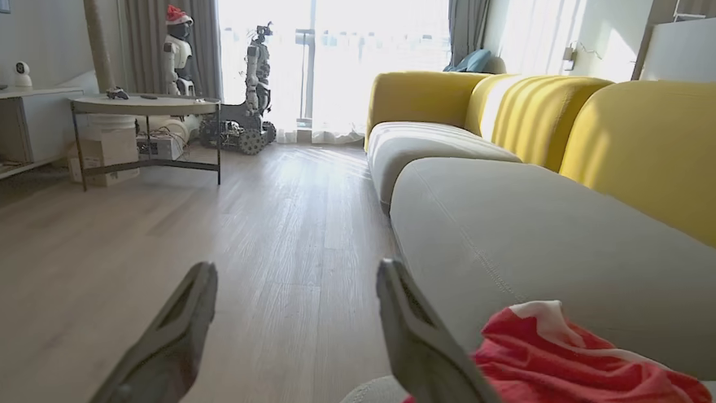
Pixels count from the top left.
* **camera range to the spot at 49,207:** 5.6 feet
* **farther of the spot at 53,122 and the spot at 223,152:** the spot at 223,152
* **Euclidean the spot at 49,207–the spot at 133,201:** 1.2 feet
